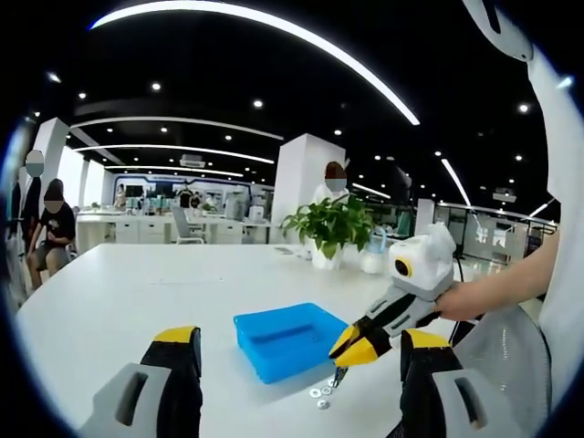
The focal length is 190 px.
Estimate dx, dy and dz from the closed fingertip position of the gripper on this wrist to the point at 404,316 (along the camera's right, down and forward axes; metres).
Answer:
(0.113, 0.031, 0.070)

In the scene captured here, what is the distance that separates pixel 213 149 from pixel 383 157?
411.8 centimetres

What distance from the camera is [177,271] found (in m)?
0.56

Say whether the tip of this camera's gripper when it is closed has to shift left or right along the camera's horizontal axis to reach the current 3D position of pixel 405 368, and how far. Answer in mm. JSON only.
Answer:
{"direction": "right", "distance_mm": 48}

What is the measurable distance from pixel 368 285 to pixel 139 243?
8.685ft

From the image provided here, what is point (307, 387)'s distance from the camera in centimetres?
21.0

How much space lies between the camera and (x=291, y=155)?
333.8cm

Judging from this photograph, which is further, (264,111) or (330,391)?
(264,111)

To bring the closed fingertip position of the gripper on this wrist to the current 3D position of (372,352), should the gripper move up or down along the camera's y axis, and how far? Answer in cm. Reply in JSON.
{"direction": "down", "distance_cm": 6.7}

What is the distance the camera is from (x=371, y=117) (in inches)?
94.00

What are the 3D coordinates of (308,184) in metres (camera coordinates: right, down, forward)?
(0.101, -0.886, 3.134)

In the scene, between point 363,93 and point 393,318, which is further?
point 363,93

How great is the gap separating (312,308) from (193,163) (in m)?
5.50

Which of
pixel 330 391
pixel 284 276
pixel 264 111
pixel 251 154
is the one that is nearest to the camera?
pixel 330 391

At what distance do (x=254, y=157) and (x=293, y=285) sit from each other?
15.371 feet

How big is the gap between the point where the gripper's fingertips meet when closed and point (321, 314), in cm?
25.5

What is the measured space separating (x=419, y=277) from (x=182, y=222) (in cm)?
220.5

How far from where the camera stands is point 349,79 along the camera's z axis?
167.6 cm

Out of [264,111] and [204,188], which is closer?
[264,111]

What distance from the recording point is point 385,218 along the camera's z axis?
4.42 metres

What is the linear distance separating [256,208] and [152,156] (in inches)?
152.02

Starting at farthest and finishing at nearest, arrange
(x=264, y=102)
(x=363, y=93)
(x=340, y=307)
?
(x=264, y=102)
(x=363, y=93)
(x=340, y=307)

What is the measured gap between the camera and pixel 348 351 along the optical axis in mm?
186

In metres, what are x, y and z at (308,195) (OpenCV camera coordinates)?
(0.101, -0.701, 3.158)

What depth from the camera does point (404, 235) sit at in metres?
1.78

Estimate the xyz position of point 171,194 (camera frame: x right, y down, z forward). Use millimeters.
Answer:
(-3564, -1165, 4233)

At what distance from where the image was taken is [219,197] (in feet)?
15.84
